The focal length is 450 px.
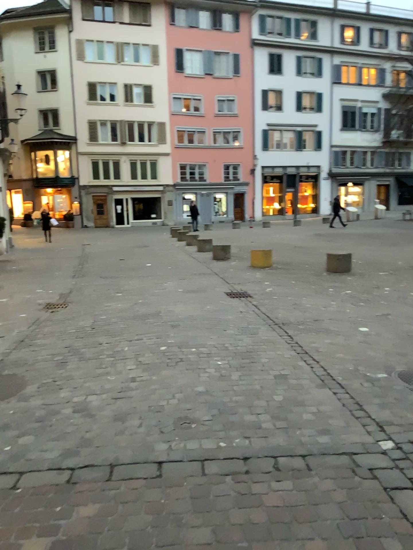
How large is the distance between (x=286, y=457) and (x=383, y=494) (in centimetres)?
52

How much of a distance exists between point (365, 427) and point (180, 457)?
1159 mm

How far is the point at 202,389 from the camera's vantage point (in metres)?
3.44

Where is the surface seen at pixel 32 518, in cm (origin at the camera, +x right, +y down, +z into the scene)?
(-78, 112, 203)

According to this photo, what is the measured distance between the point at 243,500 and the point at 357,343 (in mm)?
2689

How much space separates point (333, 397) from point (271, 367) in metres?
0.74

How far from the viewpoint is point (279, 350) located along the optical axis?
4344mm

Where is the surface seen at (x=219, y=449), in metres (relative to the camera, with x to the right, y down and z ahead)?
(0.08, 1.02, 2.57)

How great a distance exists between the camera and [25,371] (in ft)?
13.2

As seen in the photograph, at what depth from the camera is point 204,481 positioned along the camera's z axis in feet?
7.42

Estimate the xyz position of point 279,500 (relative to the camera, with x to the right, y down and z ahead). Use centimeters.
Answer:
(34, 107, 210)

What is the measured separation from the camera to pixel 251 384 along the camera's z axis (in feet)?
11.5

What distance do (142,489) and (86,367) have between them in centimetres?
198

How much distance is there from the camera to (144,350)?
444cm

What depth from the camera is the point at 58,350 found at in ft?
15.0

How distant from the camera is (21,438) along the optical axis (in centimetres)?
280

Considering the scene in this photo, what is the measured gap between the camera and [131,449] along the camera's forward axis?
2602 mm

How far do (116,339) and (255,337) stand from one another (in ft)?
4.86
